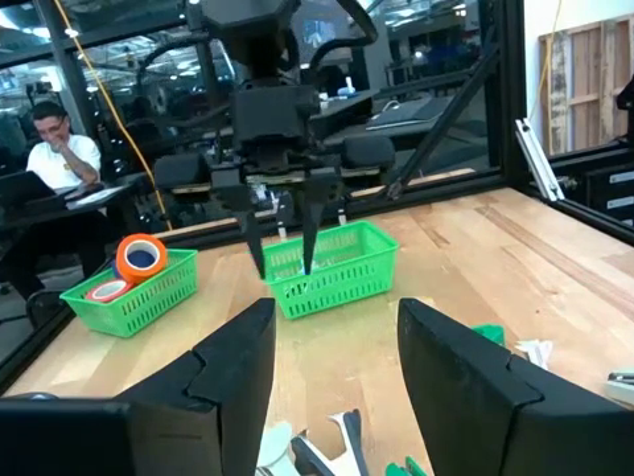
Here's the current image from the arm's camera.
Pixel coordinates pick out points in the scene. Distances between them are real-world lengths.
distance from the spot at 112,160 to the spot at 551,117: 10 feet
the spot at 558,39 depth: 10 feet
viewer distance to the spot at 551,117: 10 feet
the spot at 185,76 camera depth: 9 feet
the spot at 576,31 depth from viewpoint: 10 feet
depth at the spot at 556,180: 2 feet
